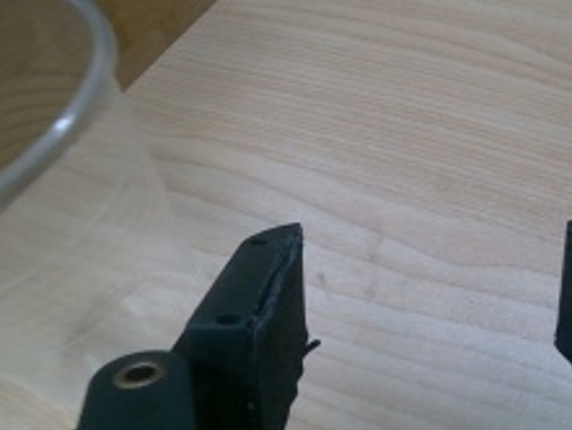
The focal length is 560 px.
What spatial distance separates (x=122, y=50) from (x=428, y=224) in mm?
149

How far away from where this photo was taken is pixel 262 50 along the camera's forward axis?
25.2 cm

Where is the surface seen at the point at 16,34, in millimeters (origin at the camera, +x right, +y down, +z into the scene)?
(-56, -38, 133)

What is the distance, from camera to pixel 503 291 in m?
0.16

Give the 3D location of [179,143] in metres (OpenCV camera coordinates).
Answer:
(-0.039, -0.027, 0.227)

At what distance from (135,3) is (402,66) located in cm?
11.2

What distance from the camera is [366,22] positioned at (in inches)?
9.88

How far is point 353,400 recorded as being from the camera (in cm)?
15.0

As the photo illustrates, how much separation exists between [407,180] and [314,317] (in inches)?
2.31

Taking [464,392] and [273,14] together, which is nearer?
[464,392]

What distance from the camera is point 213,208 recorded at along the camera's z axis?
203 millimetres

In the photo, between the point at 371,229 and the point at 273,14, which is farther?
the point at 273,14

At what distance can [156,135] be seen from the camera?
23.2 centimetres

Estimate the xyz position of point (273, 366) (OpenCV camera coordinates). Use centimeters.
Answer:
(-0.1, 2.1, 7.8)

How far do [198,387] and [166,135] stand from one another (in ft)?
0.56

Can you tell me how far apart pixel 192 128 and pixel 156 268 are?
0.07m

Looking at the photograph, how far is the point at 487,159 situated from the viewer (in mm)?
189

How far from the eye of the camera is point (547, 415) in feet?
0.44

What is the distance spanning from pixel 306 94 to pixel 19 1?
121 mm

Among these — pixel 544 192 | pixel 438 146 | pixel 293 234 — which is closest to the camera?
pixel 293 234

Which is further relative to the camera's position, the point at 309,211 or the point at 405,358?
the point at 309,211

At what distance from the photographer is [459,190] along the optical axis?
0.18m

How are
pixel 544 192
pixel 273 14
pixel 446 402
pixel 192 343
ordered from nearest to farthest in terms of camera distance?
pixel 192 343, pixel 446 402, pixel 544 192, pixel 273 14
